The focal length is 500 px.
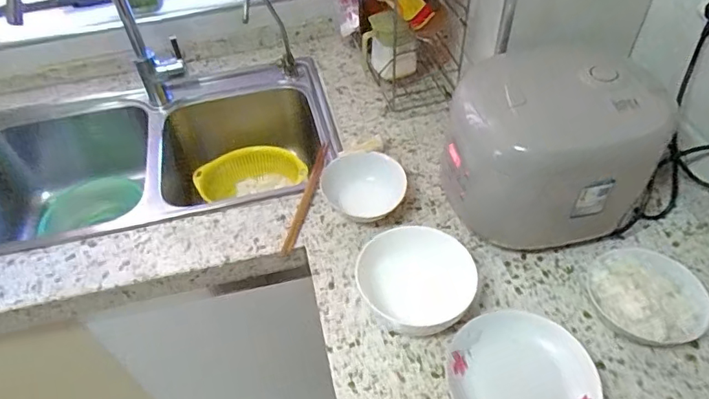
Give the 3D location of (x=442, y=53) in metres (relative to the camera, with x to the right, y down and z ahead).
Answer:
(0.157, -0.260, 0.906)

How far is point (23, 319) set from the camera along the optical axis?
0.715 m

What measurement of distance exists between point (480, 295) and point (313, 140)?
0.575m

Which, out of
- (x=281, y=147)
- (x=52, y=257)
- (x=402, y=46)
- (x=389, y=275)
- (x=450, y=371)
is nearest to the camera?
(x=450, y=371)

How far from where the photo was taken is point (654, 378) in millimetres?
611

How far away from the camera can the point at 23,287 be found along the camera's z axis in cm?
73.5

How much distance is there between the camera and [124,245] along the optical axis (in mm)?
776

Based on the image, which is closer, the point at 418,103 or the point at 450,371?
the point at 450,371

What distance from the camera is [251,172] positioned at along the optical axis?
1.113m

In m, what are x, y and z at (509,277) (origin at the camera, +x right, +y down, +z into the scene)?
(0.219, 0.110, 0.715)

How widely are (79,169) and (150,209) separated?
358 millimetres

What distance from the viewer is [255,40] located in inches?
44.22

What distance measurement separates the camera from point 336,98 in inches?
39.82

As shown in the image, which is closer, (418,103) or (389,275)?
(389,275)

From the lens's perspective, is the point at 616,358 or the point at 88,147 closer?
the point at 616,358

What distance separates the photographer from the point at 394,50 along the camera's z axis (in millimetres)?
908

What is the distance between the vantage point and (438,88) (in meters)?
0.967

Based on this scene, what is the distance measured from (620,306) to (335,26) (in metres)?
0.804

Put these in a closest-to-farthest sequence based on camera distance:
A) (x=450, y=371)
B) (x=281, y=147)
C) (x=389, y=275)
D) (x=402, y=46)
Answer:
(x=450, y=371) → (x=389, y=275) → (x=402, y=46) → (x=281, y=147)

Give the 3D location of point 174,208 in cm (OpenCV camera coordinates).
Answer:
(-30.1, 1.5, 82.7)

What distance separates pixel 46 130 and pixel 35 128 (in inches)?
0.84

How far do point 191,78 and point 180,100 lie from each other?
5.2 cm

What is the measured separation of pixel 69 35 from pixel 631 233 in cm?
112.6
